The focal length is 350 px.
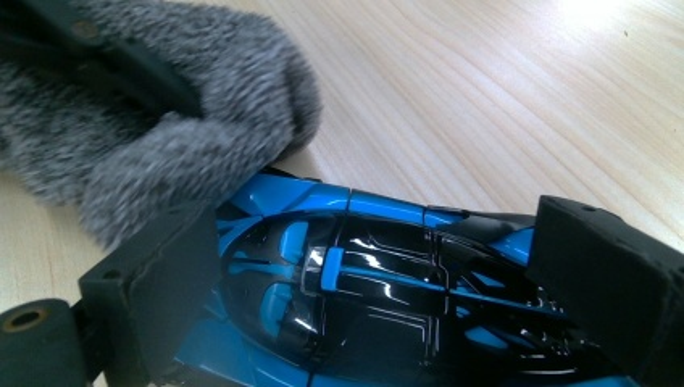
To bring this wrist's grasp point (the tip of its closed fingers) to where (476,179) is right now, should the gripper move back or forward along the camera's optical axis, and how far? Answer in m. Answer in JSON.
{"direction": "forward", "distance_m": 0.033}

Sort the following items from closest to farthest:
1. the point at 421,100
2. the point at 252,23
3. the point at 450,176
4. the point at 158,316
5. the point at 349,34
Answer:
1. the point at 158,316
2. the point at 252,23
3. the point at 450,176
4. the point at 421,100
5. the point at 349,34

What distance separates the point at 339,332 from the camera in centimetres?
8.6

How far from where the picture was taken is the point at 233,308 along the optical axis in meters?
0.087

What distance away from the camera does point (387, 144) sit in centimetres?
15.3

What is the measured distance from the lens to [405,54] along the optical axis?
0.603 ft

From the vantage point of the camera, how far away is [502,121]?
0.163 metres

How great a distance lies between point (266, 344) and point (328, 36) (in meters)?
0.160

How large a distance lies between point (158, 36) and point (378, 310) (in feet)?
0.333

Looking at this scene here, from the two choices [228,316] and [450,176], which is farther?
[450,176]

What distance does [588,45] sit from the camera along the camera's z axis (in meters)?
0.194

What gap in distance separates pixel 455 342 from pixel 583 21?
216mm

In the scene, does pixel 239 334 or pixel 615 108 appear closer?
pixel 239 334

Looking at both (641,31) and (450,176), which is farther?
(641,31)

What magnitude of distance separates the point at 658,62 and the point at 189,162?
24.2 cm

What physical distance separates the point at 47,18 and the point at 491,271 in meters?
0.131

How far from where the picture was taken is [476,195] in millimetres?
141

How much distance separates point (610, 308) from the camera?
0.066 m

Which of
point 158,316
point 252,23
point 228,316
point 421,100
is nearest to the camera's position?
point 158,316

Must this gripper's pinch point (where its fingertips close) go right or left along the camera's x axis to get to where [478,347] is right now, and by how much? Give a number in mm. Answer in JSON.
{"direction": "right", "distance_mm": 24}

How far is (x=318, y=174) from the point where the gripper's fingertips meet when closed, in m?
0.038

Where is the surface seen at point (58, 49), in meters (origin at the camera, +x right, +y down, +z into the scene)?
(-0.074, -0.038, 0.091)

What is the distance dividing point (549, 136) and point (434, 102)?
54 mm

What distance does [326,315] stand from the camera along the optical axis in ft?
0.289

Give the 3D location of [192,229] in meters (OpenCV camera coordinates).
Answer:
(-0.029, 0.007, 0.069)

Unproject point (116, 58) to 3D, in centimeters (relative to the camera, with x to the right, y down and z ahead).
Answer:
(-6.4, -3.8, 9.9)

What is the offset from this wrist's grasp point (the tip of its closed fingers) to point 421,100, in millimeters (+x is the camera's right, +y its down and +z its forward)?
(30, -51, 55)
